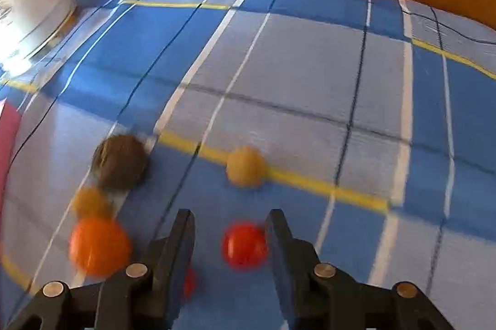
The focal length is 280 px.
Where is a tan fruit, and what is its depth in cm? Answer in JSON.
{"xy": [245, 166], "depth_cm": 16.2}
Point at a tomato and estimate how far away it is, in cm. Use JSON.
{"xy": [245, 245], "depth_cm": 13.7}
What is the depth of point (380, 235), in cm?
14.0
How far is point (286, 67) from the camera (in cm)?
21.2
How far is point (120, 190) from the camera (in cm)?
18.7
